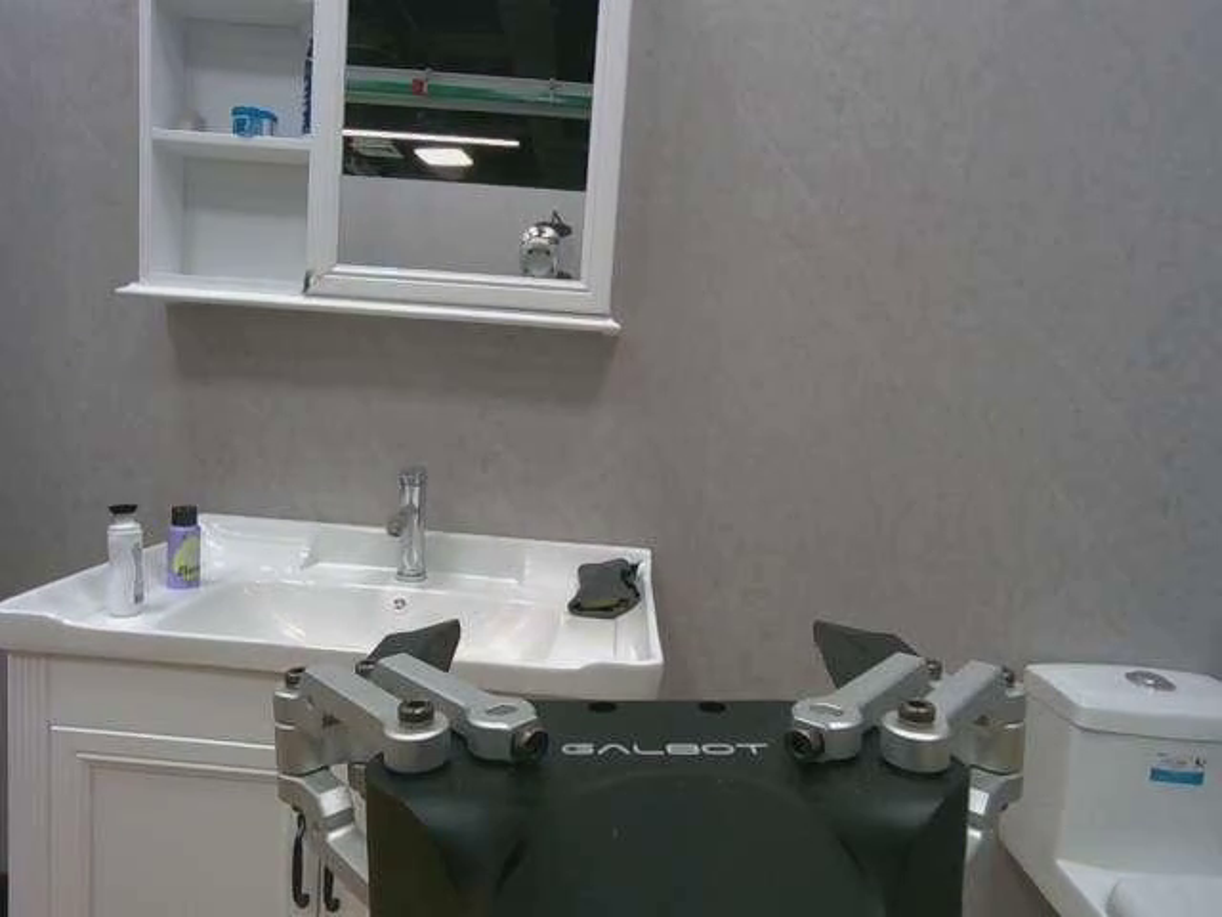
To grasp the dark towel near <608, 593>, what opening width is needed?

About 3.6 in

